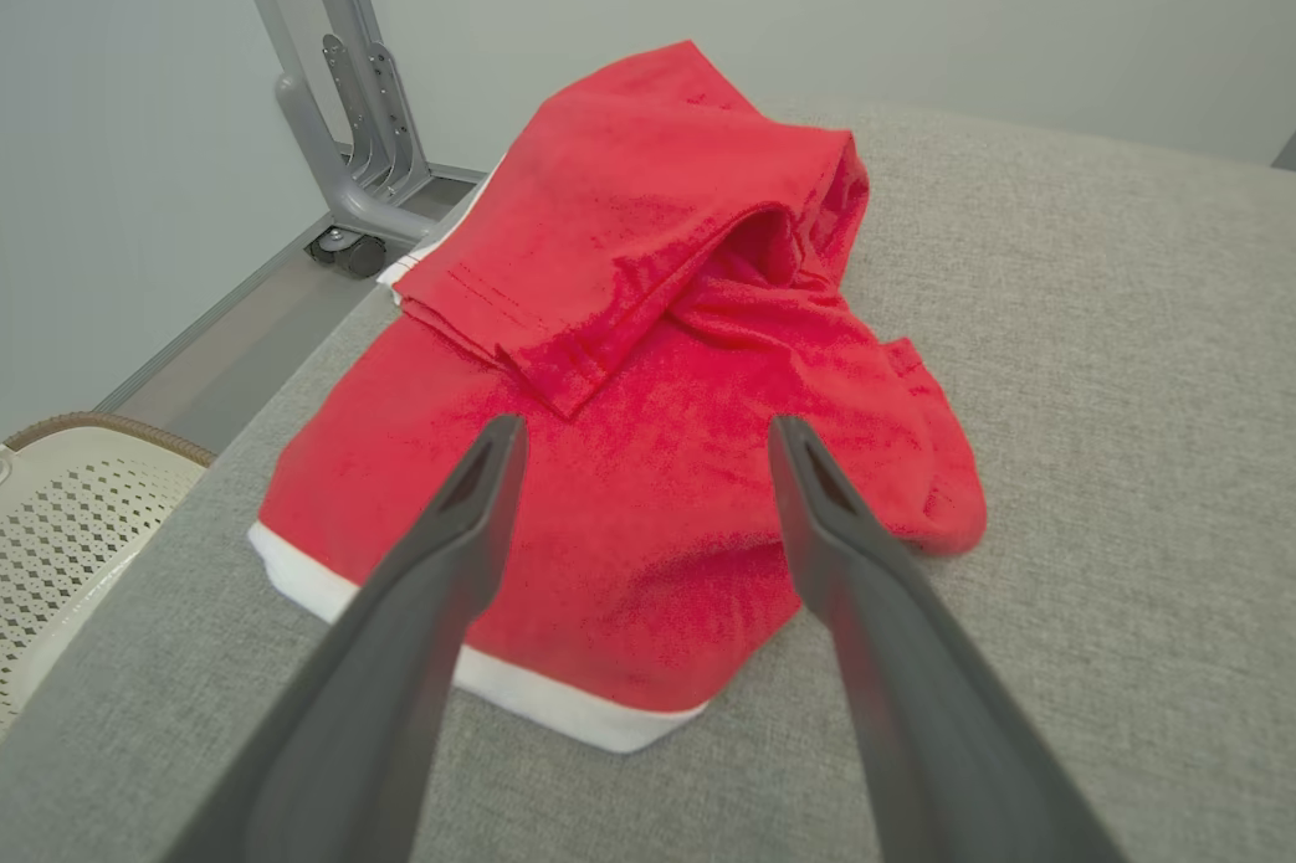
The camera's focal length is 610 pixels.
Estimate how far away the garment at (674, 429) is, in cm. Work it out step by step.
Physical span ≈ 17.8 cm
Opposite edges: (494, 701), (855, 157)
Span in the image = sqrt((855 - 494)^2 + (701 - 157)^2) = 653 px
Distance from the camera = focal length * physical span / span in the image = 610 * 17.8 / 653 = 16.6 cm
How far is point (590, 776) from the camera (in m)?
0.13
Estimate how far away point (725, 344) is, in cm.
17.7
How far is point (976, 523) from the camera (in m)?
0.15
